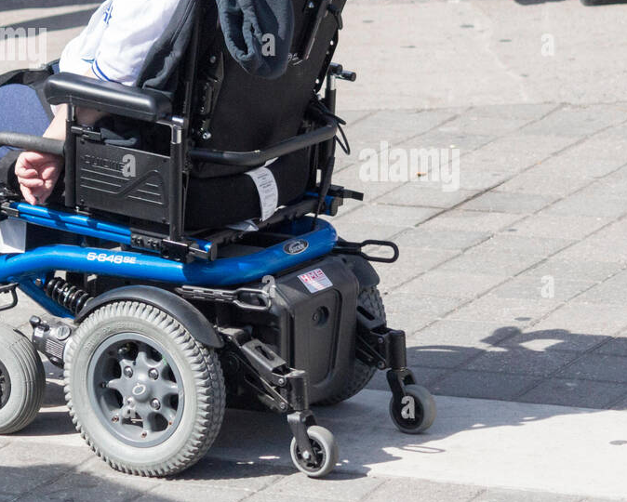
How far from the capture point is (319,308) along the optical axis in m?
8.54

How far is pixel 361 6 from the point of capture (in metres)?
16.7

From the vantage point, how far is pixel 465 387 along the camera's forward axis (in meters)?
9.47

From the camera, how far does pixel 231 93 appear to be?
824 centimetres

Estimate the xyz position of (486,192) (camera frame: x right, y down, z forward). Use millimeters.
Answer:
(584, -197, 12269)

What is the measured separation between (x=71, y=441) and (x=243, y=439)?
0.43 meters

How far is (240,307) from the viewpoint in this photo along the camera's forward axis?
27.5 feet

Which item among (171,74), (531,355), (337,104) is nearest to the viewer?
(171,74)

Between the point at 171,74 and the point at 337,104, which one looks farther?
the point at 337,104

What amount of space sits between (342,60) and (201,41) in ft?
23.4

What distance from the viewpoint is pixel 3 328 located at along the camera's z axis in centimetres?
889

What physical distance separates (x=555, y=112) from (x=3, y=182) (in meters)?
5.22

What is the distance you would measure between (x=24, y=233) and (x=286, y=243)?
68 cm

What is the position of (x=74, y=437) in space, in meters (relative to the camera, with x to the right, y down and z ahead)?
(-0.59, 0.46, 9.03)

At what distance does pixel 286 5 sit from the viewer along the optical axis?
25.8 ft

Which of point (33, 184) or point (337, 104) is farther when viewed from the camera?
point (337, 104)

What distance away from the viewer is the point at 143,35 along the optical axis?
27.0 ft

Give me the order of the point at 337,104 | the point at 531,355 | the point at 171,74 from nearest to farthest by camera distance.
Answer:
the point at 171,74 → the point at 531,355 → the point at 337,104

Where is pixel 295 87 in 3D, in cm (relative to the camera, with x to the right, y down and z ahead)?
(-4, -39, 863)

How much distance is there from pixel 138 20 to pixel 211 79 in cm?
23

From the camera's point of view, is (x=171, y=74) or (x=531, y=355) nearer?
(x=171, y=74)

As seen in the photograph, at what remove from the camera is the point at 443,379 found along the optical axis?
9.56 metres

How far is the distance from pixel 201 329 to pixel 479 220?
3.73 m
